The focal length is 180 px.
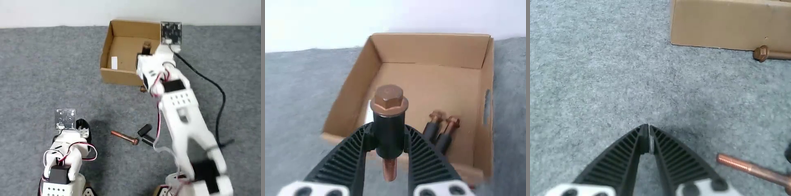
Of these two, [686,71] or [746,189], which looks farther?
[686,71]

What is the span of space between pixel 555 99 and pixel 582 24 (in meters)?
0.122

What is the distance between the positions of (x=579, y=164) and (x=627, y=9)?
0.227 m

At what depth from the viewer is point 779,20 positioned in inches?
8.14

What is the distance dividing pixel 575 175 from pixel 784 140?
0.207 meters

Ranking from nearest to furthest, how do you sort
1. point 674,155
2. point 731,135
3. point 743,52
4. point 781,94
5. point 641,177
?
1. point 674,155
2. point 641,177
3. point 731,135
4. point 781,94
5. point 743,52

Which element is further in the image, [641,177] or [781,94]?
[781,94]

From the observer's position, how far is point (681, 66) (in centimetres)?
23.2

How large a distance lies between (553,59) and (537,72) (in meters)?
0.025

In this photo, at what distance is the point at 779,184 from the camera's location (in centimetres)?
16.5

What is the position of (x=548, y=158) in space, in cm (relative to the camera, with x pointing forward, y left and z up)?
(16.9, 10.2, -5.5)

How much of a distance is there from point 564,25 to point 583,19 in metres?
0.026

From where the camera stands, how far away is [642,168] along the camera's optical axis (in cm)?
17.0

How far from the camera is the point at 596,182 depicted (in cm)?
8.0

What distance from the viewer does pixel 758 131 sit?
19.4cm

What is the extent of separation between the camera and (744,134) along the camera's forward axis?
0.192m

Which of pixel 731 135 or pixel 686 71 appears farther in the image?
pixel 686 71

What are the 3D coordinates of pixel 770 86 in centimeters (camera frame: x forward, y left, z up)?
(22.4, -13.5, 1.5)

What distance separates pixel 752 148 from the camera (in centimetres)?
18.5

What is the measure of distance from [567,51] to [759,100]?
0.241 m

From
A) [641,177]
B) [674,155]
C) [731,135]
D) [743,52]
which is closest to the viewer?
[674,155]

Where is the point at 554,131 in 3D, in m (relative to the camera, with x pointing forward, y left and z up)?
(0.181, 0.103, -0.033)

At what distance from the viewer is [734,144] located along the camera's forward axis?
18.6 centimetres
